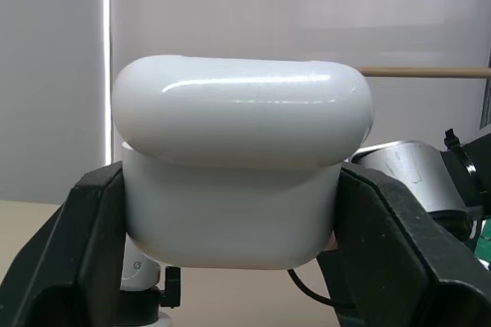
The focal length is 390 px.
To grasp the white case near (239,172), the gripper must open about 5 centimeters.
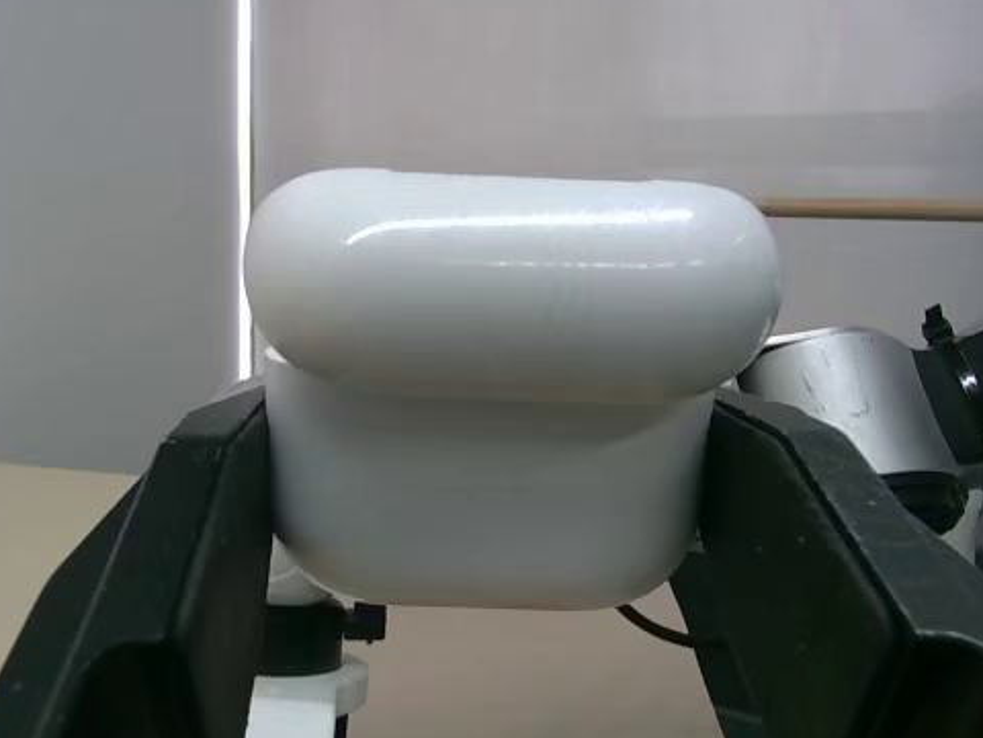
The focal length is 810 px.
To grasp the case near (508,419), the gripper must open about 5 centimeters.
